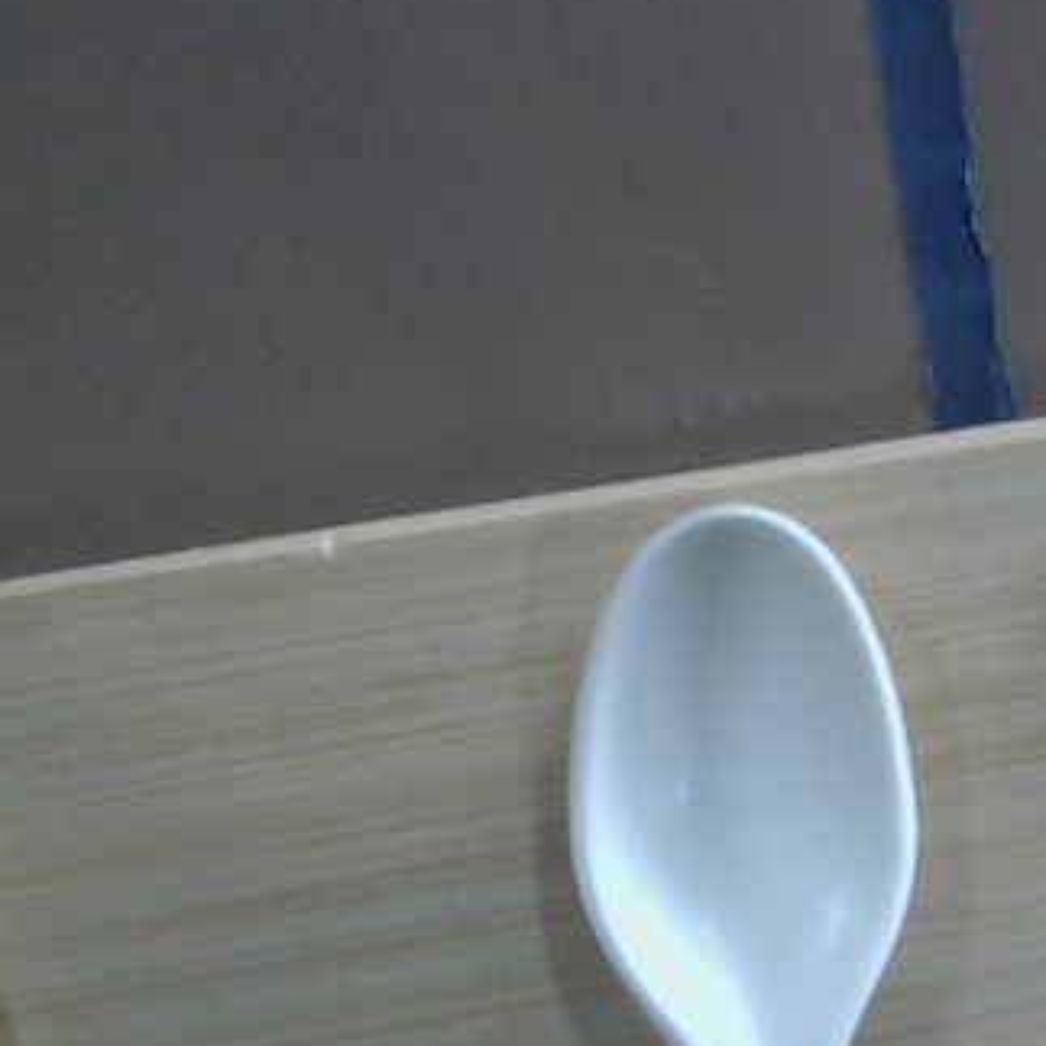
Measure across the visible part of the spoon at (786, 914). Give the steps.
Real size ≈ 3.0 cm
Edge pixels: (591, 914), (901, 914)
Size in pixels = 901 − 591 = 310 px
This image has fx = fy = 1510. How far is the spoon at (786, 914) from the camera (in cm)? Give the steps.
Distance from the camera = focal length × real size / size in pixels = 1510 × 3.0 / 310 = 14.6 cm
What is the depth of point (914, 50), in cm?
17.1
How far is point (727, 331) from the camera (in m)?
0.170
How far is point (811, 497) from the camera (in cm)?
15.4
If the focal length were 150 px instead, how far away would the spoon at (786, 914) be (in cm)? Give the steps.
Distance from the camera = focal length × real size / size in pixels = 150 × 3.0 / 310 = 1.5 cm
